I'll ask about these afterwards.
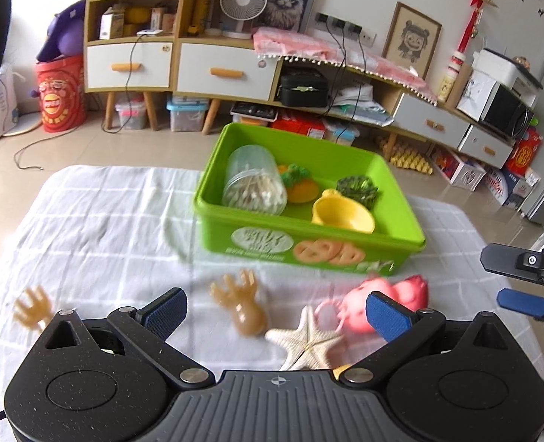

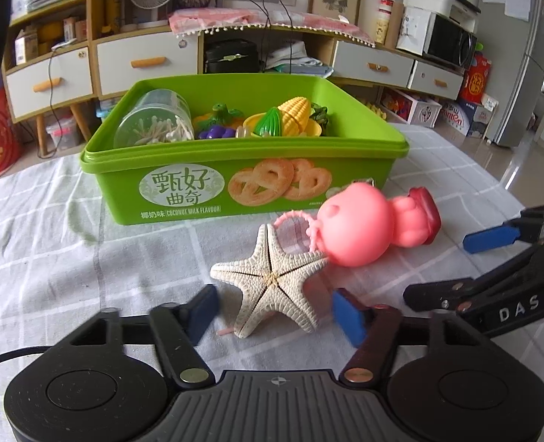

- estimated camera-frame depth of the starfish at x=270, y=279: 146mm
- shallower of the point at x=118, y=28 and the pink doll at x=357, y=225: the pink doll at x=357, y=225
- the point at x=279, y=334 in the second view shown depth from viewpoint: 145mm
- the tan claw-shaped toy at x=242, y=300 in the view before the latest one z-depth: 227mm
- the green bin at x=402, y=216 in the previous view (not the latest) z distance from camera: 323mm
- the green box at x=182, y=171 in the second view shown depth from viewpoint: 174mm
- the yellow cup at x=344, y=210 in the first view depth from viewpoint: 354mm
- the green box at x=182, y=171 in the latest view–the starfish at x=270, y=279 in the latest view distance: 90mm
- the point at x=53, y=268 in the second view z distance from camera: 155mm
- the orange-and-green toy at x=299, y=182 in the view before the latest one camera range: 384mm
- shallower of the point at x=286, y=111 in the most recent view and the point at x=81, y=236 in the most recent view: the point at x=81, y=236 in the most recent view
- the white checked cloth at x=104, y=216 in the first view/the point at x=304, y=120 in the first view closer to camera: the white checked cloth at x=104, y=216 in the first view
